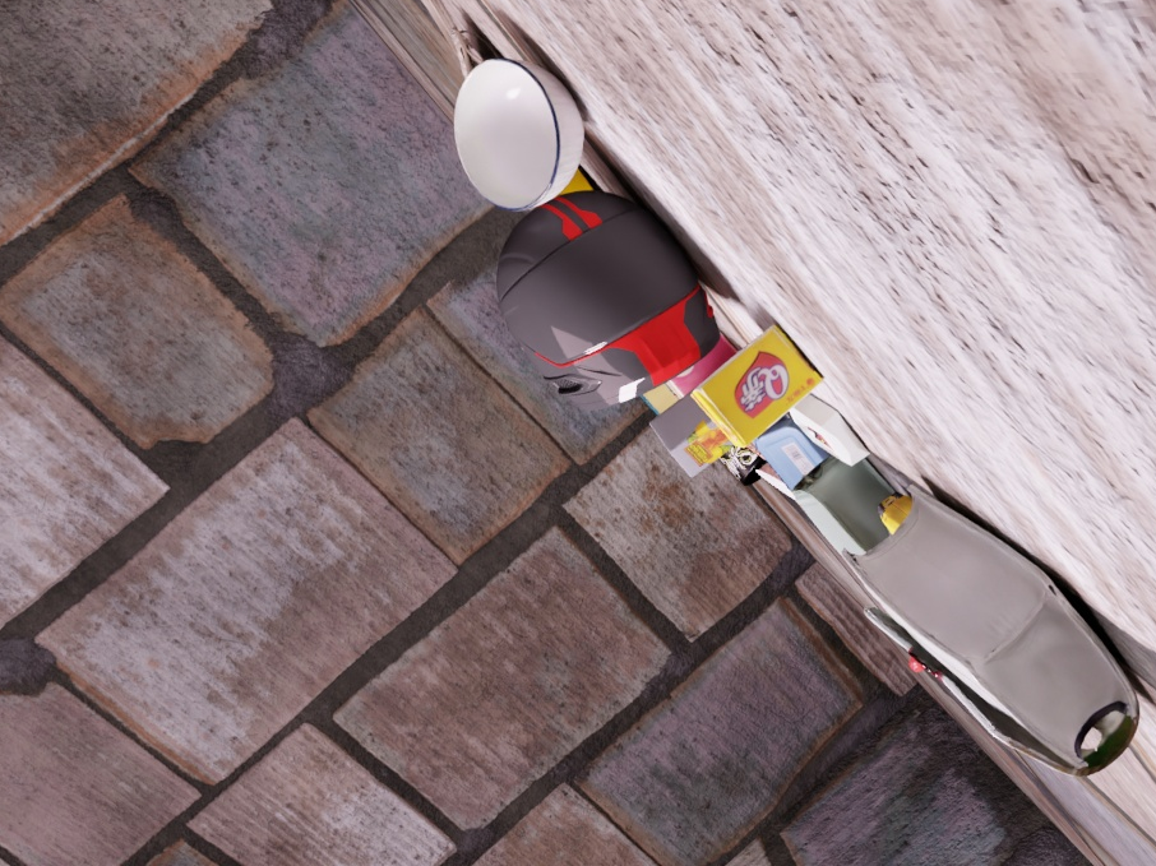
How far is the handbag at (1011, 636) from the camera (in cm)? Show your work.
Endpoints: (889, 534), (1118, 756)
Real size ≈ 22.0 cm
Size in pixels = √((1118 − 889)² + (756 − 534)²) = 319 px
Focal length ≈ 1170 px
Depth = focal length × real size ÷ size in pixels = 1170 × 22.0 ÷ 319 = 80.7 cm
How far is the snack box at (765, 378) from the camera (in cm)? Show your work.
Endpoints: (712, 422), (798, 347)
Real size ≈ 9.2 cm
Size in pixels = √((798 − 712)² + (422 − 347)²) = 114 px
Depth = focal length × real size ÷ size in pixels = 1170 × 9.2 ÷ 114 = 94.4 cm
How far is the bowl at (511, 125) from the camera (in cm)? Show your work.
Endpoints: (516, 60), (516, 211)
Real size ≈ 12.1 cm
Size in pixels = 211 − 60 = 151 px
Depth = focal length × real size ÷ size in pixels = 1170 × 12.1 ÷ 151 = 93.8 cm
